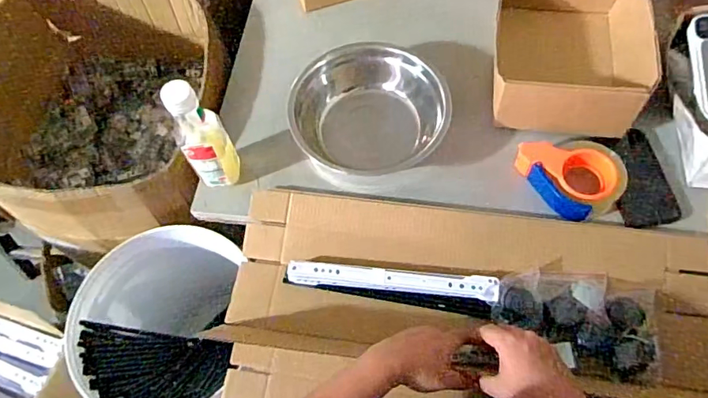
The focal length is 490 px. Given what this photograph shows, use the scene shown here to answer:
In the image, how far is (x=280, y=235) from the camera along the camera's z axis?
751mm

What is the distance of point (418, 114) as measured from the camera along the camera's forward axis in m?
0.798

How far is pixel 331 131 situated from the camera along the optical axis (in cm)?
80.0

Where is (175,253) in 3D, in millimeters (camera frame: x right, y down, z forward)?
(-324, 98, 887)

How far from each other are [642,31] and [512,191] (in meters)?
0.327

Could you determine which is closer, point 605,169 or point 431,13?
point 605,169

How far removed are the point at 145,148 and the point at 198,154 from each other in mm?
453

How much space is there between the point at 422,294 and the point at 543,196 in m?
0.236

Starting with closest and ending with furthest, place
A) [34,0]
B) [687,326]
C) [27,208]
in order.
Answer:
[687,326]
[27,208]
[34,0]

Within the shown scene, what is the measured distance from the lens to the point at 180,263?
0.901 metres

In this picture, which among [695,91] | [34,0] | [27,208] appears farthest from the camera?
[34,0]

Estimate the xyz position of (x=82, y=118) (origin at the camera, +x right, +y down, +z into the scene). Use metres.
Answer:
(-0.576, -0.172, 1.035)

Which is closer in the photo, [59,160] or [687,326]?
[687,326]

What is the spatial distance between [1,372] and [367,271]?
762 millimetres

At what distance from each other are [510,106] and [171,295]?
68.6 cm

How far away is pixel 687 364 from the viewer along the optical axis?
0.639 metres

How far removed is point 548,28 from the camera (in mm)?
854

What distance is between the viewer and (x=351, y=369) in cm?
52.5

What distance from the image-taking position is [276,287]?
0.735 m

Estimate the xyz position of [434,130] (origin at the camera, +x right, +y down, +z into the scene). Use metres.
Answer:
(0.129, -0.110, 0.782)

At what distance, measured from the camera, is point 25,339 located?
918 mm

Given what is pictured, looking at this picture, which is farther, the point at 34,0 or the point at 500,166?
the point at 34,0

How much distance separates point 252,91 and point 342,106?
0.189 meters
